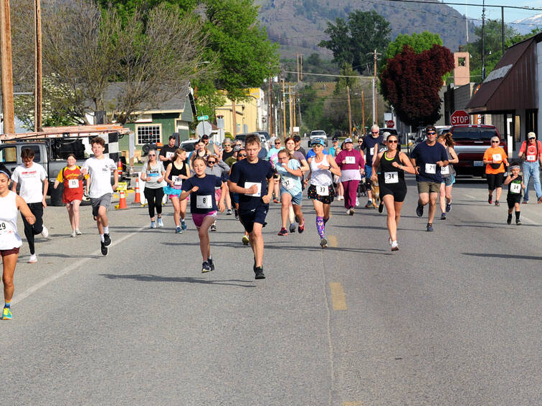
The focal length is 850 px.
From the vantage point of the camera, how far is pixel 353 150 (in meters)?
17.9

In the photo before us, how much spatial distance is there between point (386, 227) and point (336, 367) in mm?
10759

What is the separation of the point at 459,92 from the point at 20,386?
74036 millimetres

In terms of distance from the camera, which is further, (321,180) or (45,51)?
(45,51)

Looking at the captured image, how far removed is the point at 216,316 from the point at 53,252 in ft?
22.6

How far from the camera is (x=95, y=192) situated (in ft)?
46.7

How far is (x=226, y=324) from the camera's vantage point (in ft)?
27.2

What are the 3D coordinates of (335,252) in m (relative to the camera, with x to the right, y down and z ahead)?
(1.03, 0.79, 13.55)

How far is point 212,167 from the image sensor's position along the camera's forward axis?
1684 centimetres

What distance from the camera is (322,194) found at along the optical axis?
14326mm

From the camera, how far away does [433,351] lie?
706cm

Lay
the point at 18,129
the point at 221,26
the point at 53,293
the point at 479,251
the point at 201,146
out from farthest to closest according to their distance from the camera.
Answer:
the point at 221,26, the point at 18,129, the point at 201,146, the point at 479,251, the point at 53,293

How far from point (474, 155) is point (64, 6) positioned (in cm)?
2753

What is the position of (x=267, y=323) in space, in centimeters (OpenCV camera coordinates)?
(-4, 117, 827)

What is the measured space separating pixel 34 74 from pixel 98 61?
3529 mm

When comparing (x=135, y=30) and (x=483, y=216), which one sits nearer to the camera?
(x=483, y=216)

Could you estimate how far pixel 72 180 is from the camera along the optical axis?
16037mm

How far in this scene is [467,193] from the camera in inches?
1034

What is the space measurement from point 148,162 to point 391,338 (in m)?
10.7

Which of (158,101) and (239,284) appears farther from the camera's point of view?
(158,101)

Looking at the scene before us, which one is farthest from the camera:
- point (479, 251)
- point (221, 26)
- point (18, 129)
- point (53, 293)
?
point (221, 26)

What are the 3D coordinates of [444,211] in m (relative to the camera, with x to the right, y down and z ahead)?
(3.82, 0.19, 18.71)

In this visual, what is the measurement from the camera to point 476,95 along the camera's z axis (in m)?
47.9
